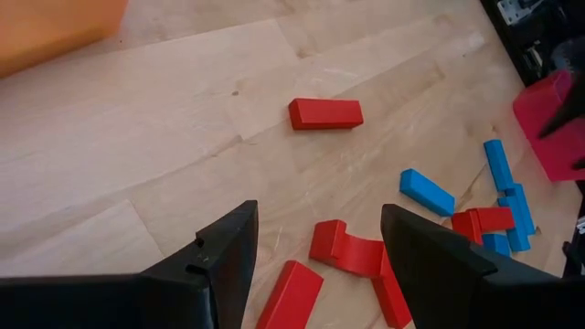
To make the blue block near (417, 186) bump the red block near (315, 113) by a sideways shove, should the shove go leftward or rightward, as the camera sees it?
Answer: leftward
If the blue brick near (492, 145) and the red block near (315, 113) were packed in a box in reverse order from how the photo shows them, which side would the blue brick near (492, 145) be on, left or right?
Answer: left
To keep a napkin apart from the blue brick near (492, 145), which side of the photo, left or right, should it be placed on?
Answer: left
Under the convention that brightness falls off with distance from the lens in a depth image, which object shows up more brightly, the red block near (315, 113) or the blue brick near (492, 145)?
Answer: the red block
